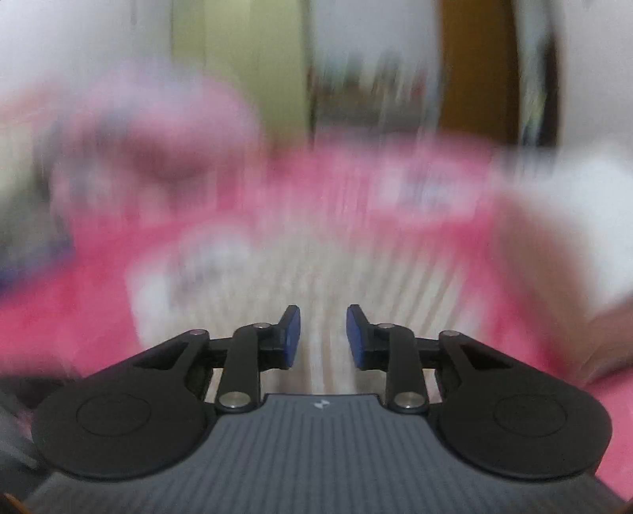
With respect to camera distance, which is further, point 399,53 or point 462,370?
point 399,53

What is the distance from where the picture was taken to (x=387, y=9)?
1.718 metres

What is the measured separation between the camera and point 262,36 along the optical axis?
1.671 m

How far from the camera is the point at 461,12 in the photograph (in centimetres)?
141.9

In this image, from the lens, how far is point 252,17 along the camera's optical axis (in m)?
1.589

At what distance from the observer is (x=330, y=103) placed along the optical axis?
1.912m

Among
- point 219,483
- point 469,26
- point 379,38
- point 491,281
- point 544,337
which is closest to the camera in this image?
point 219,483

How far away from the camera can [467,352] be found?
0.253ft

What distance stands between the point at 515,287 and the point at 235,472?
0.346 metres

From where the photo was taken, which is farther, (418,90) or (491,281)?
(418,90)

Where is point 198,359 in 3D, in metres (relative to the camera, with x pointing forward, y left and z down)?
(0.073, 0.034, 0.032)

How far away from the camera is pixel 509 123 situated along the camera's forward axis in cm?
193.5

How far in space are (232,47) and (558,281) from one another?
2.254 m

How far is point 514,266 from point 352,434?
35.7 centimetres

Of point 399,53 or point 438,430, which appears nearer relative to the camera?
point 438,430

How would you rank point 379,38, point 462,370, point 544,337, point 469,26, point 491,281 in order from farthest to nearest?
point 379,38 > point 469,26 > point 491,281 > point 544,337 > point 462,370

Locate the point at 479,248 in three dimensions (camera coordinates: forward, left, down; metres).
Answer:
(0.362, -0.212, 0.004)

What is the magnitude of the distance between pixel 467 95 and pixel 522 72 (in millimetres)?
714

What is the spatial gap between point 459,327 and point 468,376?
0.700 ft

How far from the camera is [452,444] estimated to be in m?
0.040

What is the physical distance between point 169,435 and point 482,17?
2.532 meters

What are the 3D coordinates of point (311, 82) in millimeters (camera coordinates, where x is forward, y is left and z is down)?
(1909, 74, -1179)

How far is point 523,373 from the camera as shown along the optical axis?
2.21 inches
